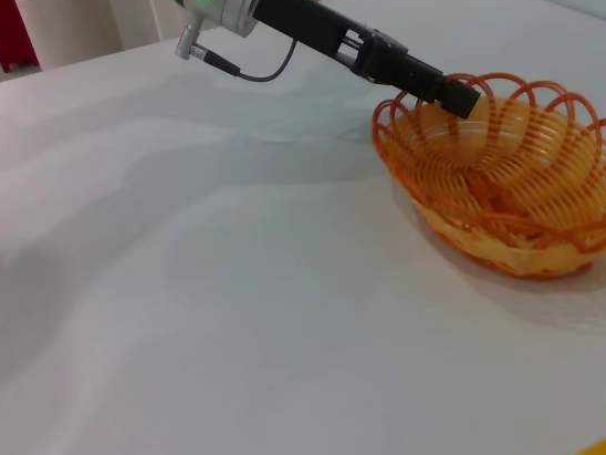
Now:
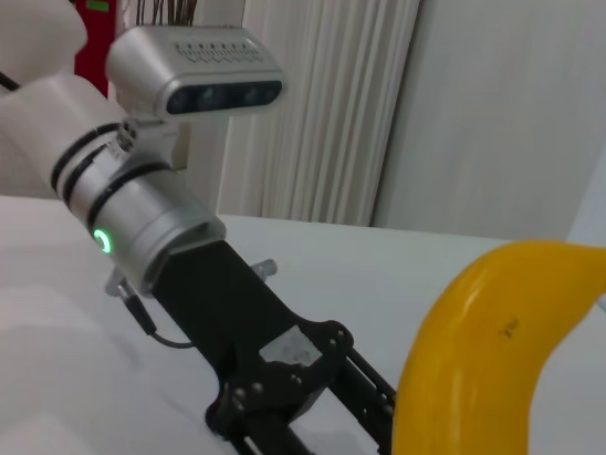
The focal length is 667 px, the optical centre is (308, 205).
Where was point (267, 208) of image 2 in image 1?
hidden
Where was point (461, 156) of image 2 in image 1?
out of view
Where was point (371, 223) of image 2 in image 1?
hidden
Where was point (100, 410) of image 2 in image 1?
[111, 183]
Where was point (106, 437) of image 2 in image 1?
[124, 194]
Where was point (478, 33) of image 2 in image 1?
out of view
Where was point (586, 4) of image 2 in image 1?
out of view
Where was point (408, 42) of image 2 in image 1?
out of view
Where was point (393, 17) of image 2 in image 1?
out of view
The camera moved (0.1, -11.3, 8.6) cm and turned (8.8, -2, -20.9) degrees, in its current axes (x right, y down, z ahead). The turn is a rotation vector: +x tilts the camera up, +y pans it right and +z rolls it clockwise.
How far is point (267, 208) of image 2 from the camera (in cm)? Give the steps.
In image 1: hidden, so can't triangulate
Depth by eye ≈ 196.5 cm
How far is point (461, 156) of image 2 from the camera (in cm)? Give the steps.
In image 1: out of view, so can't triangulate
Depth by eye ≈ 148.4 cm
